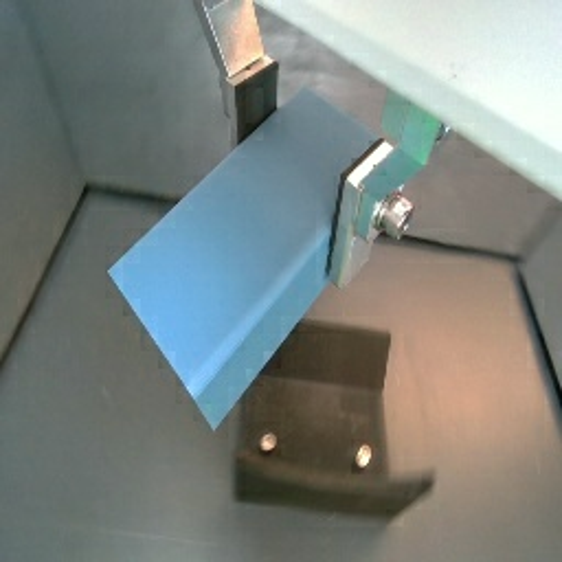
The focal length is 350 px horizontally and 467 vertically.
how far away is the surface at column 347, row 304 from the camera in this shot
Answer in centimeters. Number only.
35.0

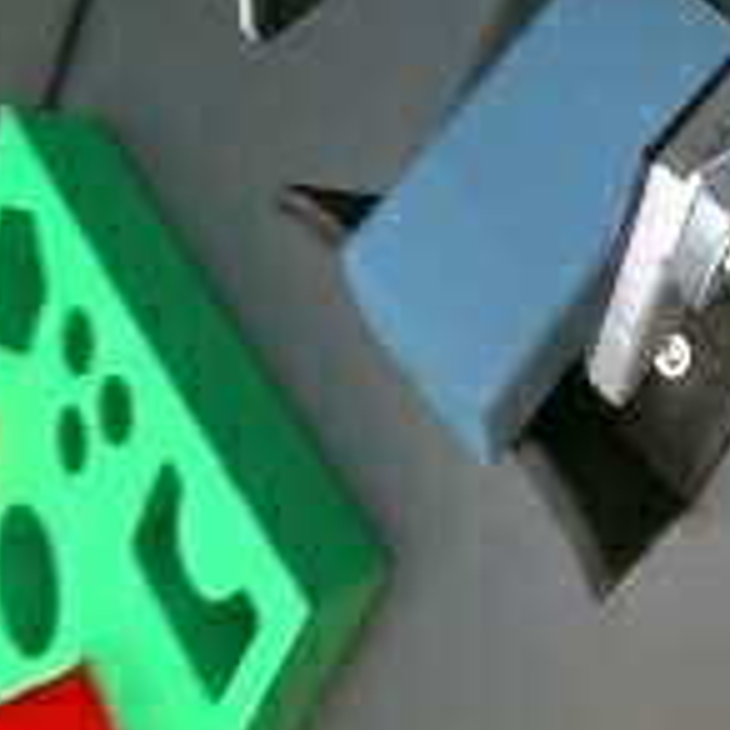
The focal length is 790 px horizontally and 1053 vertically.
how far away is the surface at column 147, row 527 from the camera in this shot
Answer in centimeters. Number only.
31.7

